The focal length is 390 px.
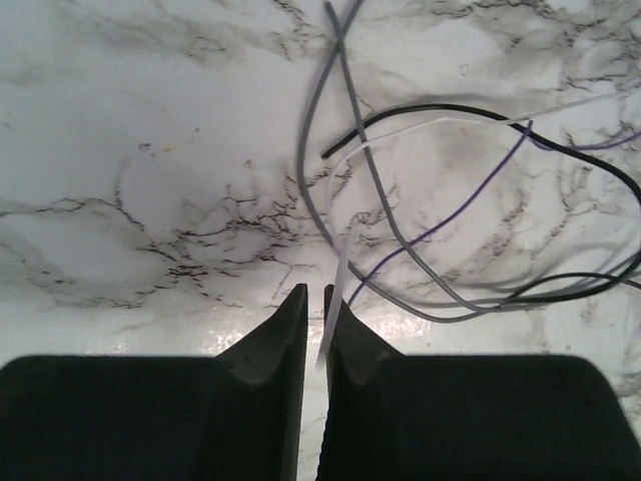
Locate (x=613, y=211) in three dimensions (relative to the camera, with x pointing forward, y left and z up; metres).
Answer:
(0.233, -0.176, 0.018)

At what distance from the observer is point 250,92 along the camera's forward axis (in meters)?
0.15

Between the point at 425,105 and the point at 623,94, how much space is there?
129 millimetres

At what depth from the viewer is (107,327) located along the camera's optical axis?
0.15 metres

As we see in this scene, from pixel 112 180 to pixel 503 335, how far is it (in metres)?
0.21

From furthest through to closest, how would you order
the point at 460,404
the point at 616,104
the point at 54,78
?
the point at 616,104 > the point at 54,78 > the point at 460,404

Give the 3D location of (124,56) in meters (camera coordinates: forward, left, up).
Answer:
(0.138, 0.069, 0.066)

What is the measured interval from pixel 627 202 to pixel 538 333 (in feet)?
0.32

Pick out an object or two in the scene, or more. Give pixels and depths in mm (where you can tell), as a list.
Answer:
- thin white strip (341, 256): 179 mm
- wires (401, 242)

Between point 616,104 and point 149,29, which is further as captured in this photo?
point 616,104

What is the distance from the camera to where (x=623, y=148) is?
0.23m

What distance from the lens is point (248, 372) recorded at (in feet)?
0.22

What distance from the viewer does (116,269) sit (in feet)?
0.50

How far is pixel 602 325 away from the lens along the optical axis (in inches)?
9.88

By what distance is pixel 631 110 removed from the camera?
22.1 centimetres

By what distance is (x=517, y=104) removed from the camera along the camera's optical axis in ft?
0.64

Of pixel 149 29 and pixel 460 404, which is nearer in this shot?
pixel 460 404

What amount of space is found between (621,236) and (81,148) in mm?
291
